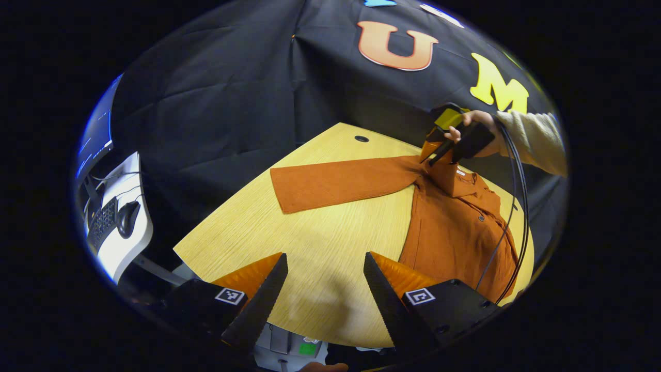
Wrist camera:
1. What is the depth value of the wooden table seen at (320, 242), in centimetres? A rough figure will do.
I'd estimate 22 centimetres.
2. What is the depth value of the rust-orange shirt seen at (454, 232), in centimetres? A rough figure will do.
I'd estimate 26 centimetres.
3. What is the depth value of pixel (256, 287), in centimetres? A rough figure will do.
I'd estimate 8 centimetres.
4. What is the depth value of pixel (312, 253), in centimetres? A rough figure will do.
I'd estimate 21 centimetres.
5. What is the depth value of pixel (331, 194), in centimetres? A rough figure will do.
I'd estimate 31 centimetres.
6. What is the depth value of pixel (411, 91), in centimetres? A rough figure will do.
I'd estimate 44 centimetres.
